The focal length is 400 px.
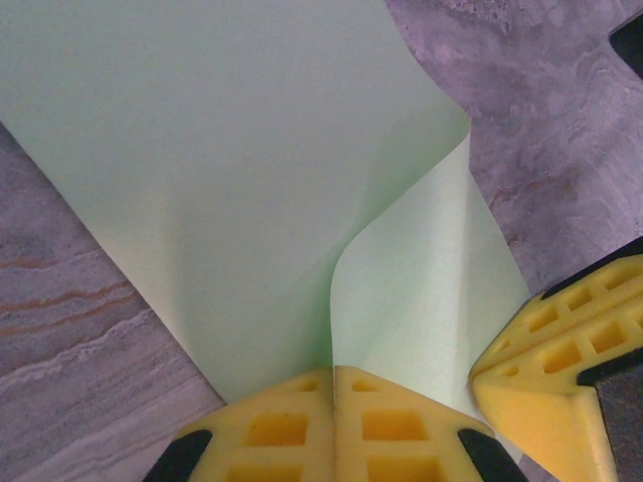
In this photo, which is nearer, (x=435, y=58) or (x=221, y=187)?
(x=221, y=187)

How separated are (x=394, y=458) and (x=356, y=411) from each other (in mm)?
13

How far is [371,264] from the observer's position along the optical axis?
103mm

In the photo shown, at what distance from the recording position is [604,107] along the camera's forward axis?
0.571ft

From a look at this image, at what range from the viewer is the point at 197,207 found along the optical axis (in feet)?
0.271

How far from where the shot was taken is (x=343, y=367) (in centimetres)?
8.9

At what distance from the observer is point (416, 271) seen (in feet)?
0.362

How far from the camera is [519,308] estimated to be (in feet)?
0.443

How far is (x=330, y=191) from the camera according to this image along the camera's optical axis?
0.099 metres

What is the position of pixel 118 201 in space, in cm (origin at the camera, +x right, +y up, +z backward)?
(-4.0, 0.8, -7.5)

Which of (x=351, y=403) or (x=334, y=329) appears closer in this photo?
(x=351, y=403)

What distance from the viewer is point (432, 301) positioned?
112 millimetres

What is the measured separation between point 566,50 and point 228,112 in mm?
150

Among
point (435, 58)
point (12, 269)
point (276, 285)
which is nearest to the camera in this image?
point (12, 269)

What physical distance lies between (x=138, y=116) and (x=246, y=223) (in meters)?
0.030

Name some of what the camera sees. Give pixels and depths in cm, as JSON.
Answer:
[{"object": "sheet", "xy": [231, 181], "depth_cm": 8.7}]

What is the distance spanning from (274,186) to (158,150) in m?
0.026

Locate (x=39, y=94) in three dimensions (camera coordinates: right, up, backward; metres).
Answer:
(-0.051, 0.026, -0.070)
